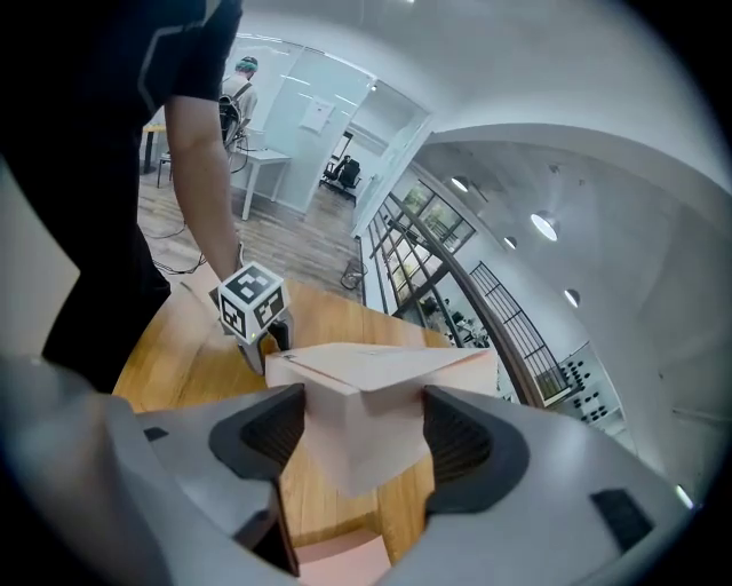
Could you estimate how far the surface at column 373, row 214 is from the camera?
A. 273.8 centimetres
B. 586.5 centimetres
A.
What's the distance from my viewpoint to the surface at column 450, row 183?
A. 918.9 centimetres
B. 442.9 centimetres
B.
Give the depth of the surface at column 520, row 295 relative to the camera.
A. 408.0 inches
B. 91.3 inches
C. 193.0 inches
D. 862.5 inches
C.
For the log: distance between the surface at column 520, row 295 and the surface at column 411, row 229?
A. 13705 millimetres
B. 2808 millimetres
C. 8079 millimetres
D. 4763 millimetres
D.
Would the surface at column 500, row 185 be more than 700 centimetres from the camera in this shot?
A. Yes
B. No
B.
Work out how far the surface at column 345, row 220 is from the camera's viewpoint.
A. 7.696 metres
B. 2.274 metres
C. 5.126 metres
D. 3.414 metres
D.
